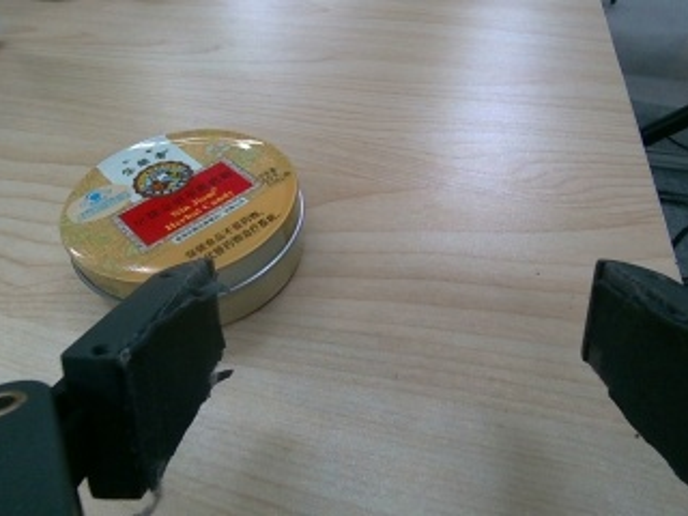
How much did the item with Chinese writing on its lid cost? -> Can't tell from the photo
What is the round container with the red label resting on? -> A wooden-looking table
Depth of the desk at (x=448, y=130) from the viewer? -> 0.203 meters
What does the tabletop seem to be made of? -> It seems to be made of light wood or a wood-look laminate.
